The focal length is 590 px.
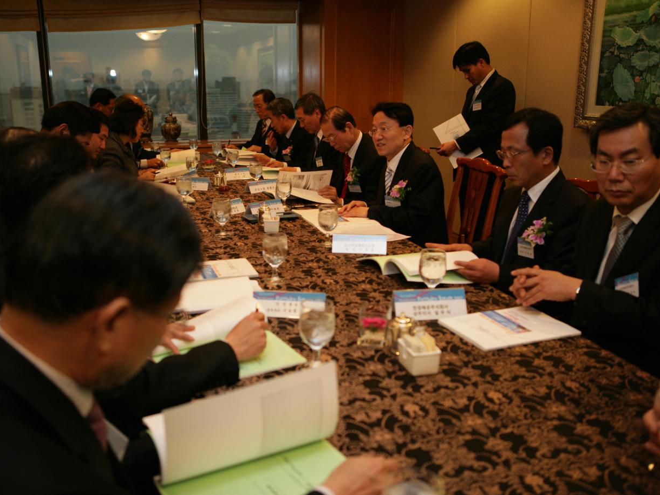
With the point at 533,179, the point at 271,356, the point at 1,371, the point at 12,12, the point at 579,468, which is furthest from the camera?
the point at 12,12

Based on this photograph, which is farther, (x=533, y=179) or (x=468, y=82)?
(x=468, y=82)

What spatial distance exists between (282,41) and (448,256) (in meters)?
6.75

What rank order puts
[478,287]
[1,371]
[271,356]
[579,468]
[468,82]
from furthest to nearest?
[468,82], [478,287], [271,356], [579,468], [1,371]

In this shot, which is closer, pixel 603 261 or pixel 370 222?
pixel 603 261

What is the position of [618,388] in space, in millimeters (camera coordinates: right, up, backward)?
(633, -310, -1306)

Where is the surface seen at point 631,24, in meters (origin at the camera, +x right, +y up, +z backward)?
(1.97, 1.46, -3.90)

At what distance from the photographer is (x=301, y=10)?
792 centimetres

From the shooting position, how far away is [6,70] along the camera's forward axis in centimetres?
743

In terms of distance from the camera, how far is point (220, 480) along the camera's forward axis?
0.99 metres

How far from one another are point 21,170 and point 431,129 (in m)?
5.47

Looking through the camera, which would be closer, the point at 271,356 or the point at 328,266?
the point at 271,356

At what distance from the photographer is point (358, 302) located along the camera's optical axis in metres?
1.84

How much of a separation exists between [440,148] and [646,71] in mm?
1721

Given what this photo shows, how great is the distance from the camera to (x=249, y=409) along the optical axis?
0.98m

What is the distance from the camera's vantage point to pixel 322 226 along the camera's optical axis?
2.56 m

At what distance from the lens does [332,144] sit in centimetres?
449

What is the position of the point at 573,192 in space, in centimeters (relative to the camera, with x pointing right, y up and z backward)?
(99, 22, -243)

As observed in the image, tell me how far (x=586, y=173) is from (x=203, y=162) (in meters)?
3.18

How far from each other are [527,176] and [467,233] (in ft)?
2.92

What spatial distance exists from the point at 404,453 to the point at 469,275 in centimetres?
107

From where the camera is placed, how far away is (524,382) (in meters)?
1.33

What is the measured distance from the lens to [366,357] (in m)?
1.46
